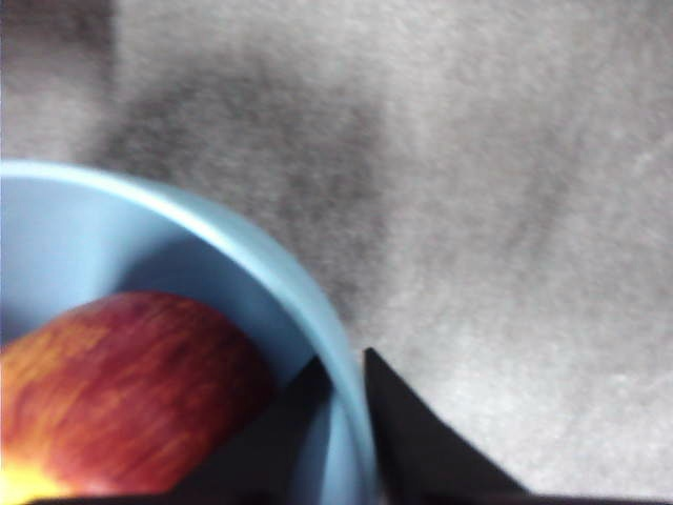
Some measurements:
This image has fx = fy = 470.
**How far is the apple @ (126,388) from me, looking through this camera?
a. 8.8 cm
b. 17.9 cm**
a

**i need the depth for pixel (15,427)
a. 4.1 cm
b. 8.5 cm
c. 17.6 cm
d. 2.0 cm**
b

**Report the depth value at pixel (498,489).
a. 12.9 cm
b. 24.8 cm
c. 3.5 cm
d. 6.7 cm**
d

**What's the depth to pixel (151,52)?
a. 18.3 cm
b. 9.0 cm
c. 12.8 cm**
c

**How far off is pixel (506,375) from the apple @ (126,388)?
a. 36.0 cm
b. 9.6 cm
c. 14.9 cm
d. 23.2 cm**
b

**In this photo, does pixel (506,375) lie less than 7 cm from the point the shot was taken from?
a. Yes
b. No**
b

